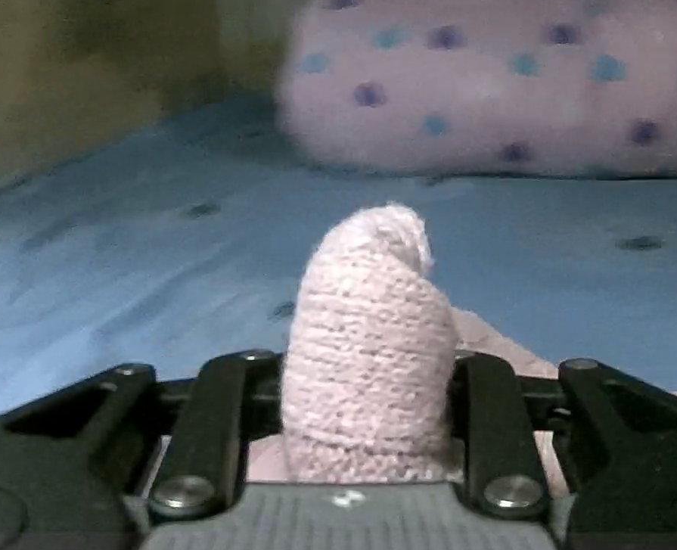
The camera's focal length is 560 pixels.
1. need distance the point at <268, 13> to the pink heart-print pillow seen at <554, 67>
about 1052 mm
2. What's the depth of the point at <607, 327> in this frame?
about 396 mm
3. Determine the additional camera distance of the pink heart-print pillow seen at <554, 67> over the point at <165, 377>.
about 276 mm
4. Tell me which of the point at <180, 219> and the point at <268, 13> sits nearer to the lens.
the point at <180, 219>
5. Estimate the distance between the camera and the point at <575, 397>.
about 82 mm
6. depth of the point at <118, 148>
about 1194 mm
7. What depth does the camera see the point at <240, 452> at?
about 71 mm
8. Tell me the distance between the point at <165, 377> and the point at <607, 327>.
about 336 mm
